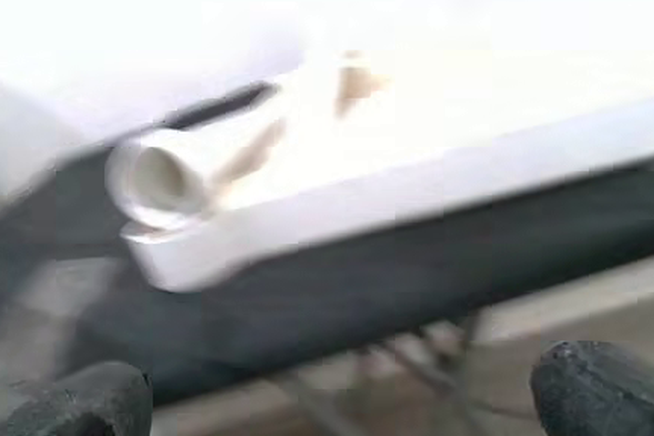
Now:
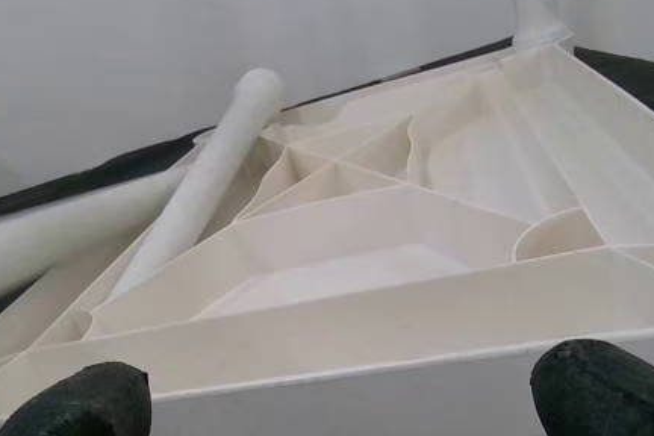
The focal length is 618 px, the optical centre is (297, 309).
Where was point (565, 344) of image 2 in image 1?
on the gripper
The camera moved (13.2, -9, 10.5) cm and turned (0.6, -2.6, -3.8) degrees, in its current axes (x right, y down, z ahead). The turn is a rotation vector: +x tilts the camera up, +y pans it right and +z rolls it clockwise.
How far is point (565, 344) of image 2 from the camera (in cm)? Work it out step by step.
Same point in image 1: it moves with the camera, so can't triangulate
Estimated depth ≈ 9.4 cm
